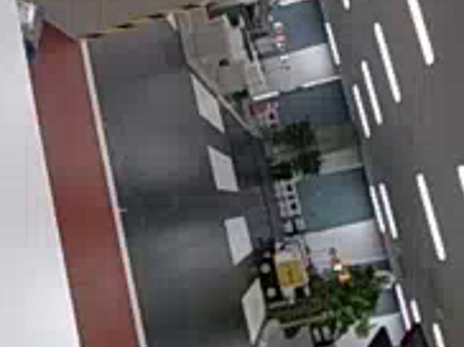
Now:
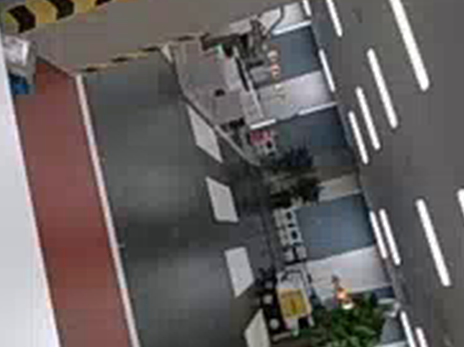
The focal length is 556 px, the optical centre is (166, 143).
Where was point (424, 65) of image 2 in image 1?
[430, 39]
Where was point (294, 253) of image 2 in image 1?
[293, 225]
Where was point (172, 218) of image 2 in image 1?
[173, 185]
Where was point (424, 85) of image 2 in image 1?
[429, 60]
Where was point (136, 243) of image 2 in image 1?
[138, 210]
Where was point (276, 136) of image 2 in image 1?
[279, 108]
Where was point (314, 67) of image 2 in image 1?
[320, 39]
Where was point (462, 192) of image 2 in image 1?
[462, 168]
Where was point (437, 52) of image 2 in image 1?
[444, 27]
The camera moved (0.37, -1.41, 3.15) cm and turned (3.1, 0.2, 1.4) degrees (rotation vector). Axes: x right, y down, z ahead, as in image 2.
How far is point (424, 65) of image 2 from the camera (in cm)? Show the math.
Same point in image 1: (430, 39)
Lens distortion: small
With the camera's turn undone = (430, 39) rotated by (-3.1, -0.2, -1.4) degrees = (423, 64)
Parallax in x = 423 - 424 = -1 px, too small to triangulate
Depth ≈ 608.1 cm
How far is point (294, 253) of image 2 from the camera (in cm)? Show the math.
Same point in image 1: (293, 225)
Lens distortion: small
With the camera's turn undone = (293, 225) rotated by (-3.1, -0.2, -1.4) degrees = (294, 253)
Parallax in x = 294 - 294 = 0 px, too small to triangulate
Depth ≈ 1364.8 cm
